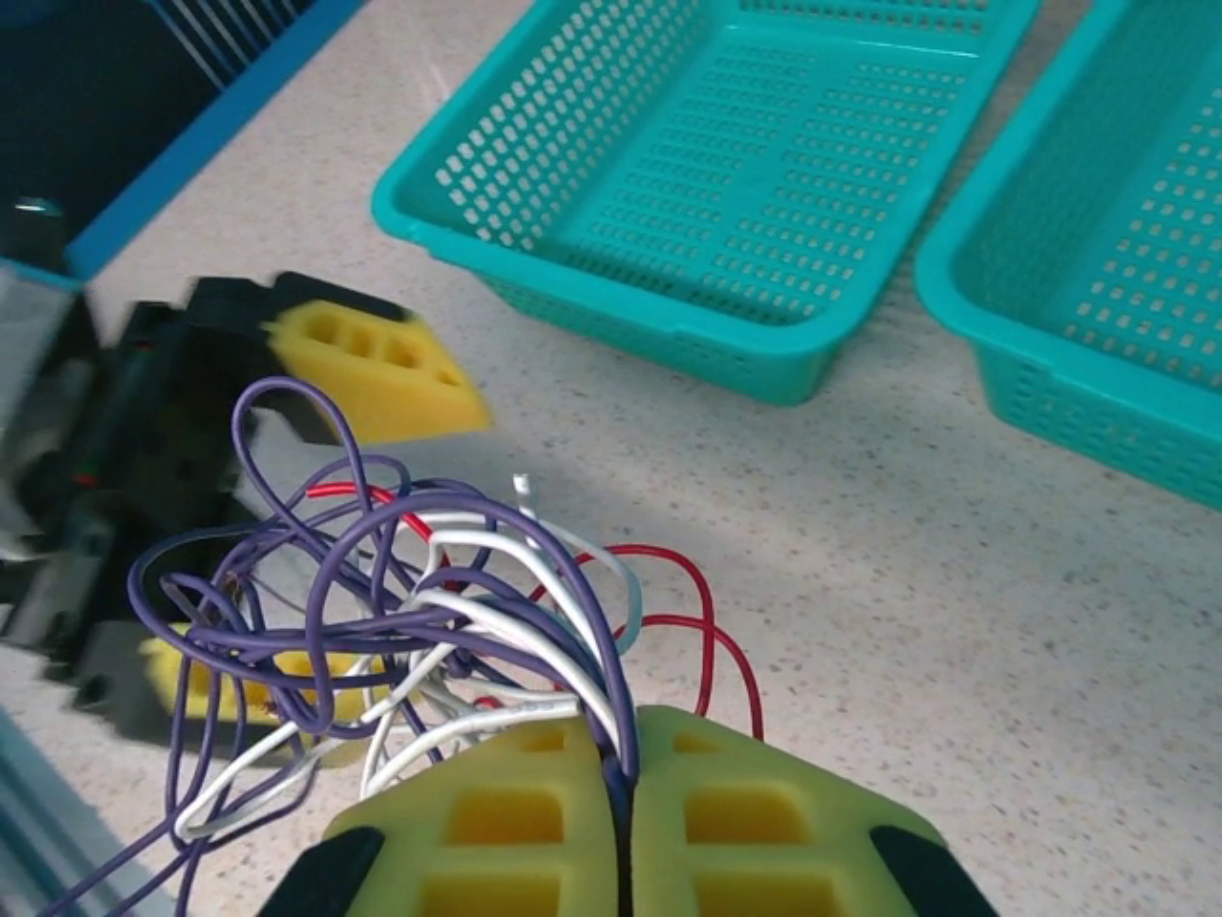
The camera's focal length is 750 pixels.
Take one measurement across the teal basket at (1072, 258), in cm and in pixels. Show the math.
Actual span ≈ 17.0 cm
Edges: (1069, 41), (1069, 447)
Span in the image = 447 - 41 = 406 px
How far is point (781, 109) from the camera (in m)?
0.483
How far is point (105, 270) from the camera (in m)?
0.604
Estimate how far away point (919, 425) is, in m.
0.360
